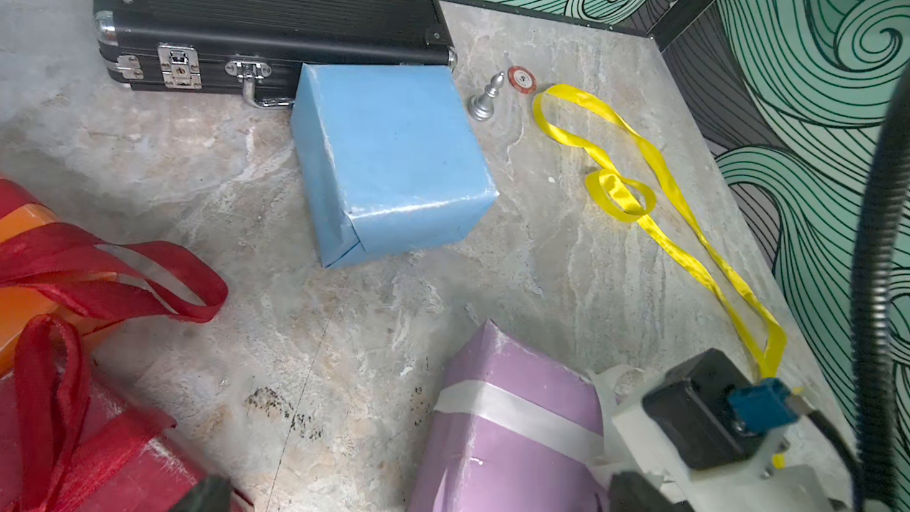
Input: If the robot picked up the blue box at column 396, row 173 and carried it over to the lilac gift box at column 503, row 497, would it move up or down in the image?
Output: down
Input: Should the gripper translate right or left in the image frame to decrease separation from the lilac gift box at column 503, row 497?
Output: right
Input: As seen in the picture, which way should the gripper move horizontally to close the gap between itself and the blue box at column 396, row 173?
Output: left
